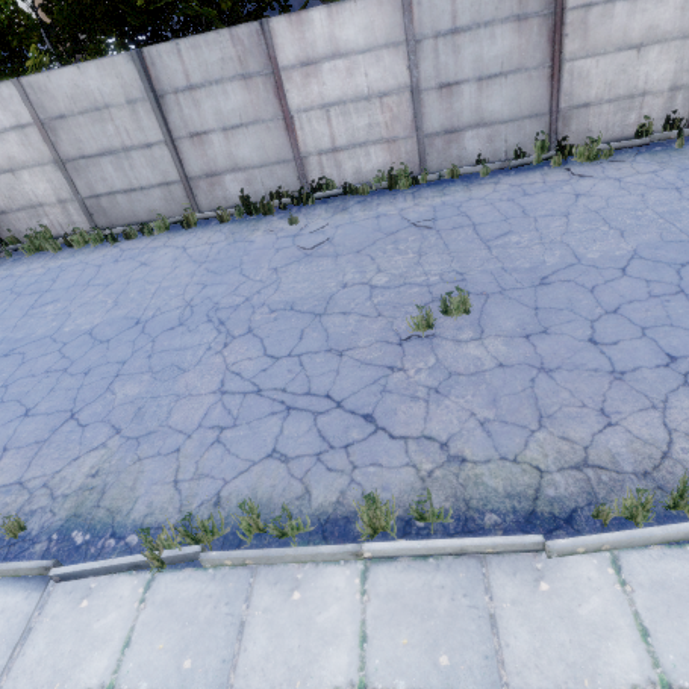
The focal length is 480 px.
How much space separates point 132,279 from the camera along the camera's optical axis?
10.0 meters

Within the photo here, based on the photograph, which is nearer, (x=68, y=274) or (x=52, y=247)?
(x=68, y=274)

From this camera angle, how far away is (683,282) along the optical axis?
638cm

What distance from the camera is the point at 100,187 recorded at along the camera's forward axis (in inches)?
479

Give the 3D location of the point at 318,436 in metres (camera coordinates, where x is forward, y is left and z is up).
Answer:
(5.52, 0.29, -1.04)

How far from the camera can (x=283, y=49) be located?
1013 centimetres

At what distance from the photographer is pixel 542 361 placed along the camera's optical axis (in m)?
5.75

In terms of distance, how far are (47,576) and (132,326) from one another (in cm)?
458

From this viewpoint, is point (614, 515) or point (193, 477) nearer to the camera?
point (614, 515)

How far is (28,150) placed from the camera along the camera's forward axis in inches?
461

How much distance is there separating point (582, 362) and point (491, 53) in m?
7.53

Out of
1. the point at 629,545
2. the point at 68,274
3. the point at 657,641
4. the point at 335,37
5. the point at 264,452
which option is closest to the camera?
the point at 657,641

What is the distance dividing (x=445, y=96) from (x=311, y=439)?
8512 millimetres

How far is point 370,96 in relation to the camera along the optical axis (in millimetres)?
10537

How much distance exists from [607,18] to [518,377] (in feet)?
27.0

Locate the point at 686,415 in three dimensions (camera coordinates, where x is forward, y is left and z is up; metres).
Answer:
(4.75, -3.36, -0.69)

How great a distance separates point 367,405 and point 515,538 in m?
2.27

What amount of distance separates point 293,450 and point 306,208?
732 centimetres

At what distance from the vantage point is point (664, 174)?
899 centimetres

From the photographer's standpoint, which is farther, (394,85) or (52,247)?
(52,247)

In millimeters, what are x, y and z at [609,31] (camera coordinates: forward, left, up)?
(9351, -5216, 6178)

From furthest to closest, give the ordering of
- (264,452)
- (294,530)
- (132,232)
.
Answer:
(132,232) > (264,452) > (294,530)

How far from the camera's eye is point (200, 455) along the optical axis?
223 inches
